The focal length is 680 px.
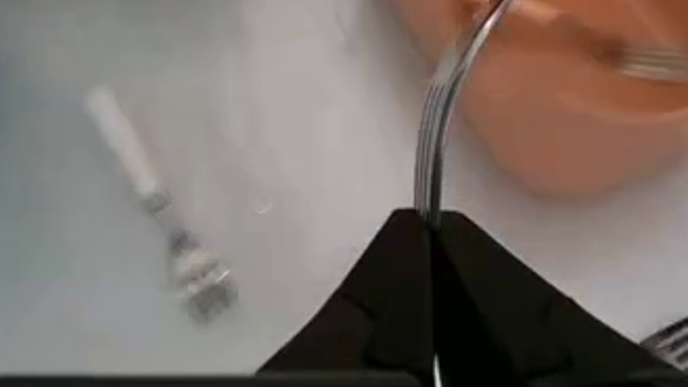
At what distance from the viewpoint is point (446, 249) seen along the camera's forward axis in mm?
91

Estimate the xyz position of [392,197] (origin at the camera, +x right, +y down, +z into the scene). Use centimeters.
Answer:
(2.7, 0.2, 38.6)

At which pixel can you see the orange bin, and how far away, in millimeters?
(576,132), 314 millimeters

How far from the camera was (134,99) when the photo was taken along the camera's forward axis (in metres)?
0.417

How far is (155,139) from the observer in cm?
40.5

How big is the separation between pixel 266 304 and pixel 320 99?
13.0 centimetres

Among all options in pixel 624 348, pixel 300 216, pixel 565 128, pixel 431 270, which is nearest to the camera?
pixel 624 348

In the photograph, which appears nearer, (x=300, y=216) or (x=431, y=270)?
(x=431, y=270)

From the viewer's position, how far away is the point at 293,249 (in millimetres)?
373

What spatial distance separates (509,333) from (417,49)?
0.380 m

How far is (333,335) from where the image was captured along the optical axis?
6.7cm

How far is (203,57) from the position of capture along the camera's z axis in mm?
429

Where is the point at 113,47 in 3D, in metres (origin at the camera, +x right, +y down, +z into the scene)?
(-0.148, -0.095, 0.434)

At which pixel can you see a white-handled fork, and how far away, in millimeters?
(157, 197), 384 millimeters

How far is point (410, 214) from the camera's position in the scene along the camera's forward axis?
104mm

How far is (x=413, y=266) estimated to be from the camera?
84mm

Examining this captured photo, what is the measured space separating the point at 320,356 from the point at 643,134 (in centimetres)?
28.6

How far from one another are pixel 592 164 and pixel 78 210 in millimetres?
279

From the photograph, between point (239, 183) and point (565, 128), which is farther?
point (239, 183)
